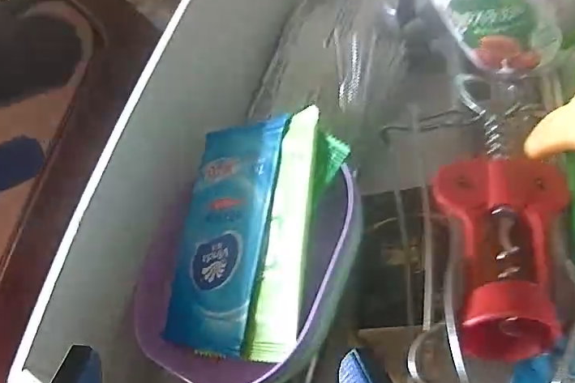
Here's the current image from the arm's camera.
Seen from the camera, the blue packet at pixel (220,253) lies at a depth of 10 inches.
